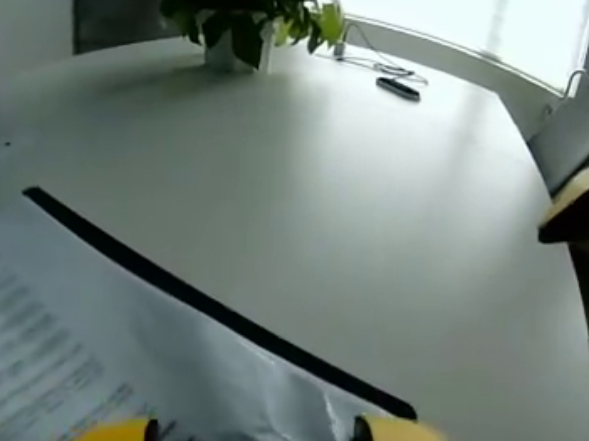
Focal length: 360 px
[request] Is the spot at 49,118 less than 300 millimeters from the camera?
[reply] No
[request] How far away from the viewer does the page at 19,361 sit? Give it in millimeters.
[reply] Estimated at 114 millimeters.
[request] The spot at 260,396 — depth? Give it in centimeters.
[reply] It's about 12.4 centimeters away.
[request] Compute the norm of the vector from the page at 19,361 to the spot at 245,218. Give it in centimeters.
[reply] Best guess: 17.0 centimeters.
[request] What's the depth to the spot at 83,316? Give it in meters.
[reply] Its depth is about 0.145 meters.
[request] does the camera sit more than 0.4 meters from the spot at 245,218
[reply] No
